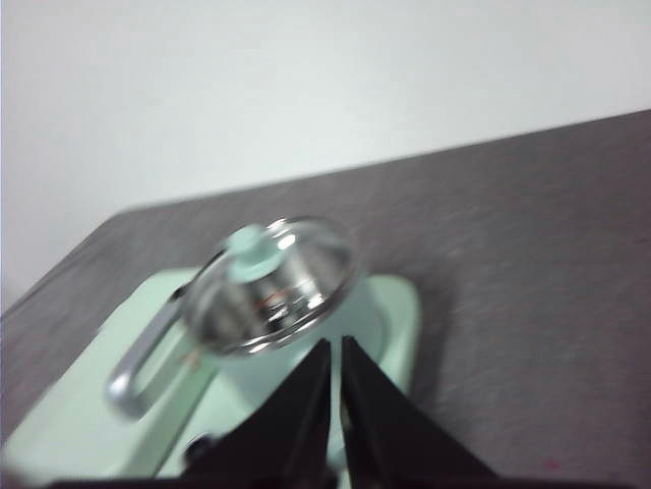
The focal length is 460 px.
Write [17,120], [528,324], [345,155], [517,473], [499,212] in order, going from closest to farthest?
[517,473]
[528,324]
[499,212]
[345,155]
[17,120]

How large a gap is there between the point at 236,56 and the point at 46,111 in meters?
0.481

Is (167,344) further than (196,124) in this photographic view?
No

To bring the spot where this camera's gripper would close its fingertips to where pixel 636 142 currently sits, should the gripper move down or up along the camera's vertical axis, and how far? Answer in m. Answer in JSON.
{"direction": "up", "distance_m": 0.158}

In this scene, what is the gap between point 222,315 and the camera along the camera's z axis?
15.73 inches

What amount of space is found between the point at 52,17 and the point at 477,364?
912 mm

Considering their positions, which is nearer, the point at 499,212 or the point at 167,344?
the point at 167,344

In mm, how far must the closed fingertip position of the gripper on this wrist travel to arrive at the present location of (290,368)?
217

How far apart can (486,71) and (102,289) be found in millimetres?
709

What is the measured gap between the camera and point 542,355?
39.6cm

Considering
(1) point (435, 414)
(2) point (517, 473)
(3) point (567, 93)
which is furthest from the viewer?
(3) point (567, 93)

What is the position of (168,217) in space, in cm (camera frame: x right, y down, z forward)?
(-34.0, -5.3, 94.6)

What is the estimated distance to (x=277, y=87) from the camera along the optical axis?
784 millimetres

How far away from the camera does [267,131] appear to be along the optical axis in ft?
2.775

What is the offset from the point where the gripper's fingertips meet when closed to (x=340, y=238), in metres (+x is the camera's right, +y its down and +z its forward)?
(0.005, -0.033, 0.266)

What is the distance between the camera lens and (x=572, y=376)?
0.371m

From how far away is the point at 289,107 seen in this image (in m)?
0.801

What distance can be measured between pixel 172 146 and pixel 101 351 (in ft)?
1.822

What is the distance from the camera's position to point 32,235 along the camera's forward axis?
127.3 centimetres

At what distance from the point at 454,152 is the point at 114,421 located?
59.3cm

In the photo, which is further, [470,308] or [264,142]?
[264,142]

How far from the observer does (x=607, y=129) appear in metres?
0.629

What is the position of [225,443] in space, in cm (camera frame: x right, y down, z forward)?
(-1.8, 3.2, 7.5)

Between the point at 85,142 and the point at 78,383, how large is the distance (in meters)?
0.706

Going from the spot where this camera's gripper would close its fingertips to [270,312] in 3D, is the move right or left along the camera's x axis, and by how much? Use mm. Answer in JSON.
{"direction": "left", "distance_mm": 54}

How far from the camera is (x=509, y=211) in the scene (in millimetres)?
566

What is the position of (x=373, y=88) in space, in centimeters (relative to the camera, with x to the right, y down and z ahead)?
(6.4, -24.8, 73.5)
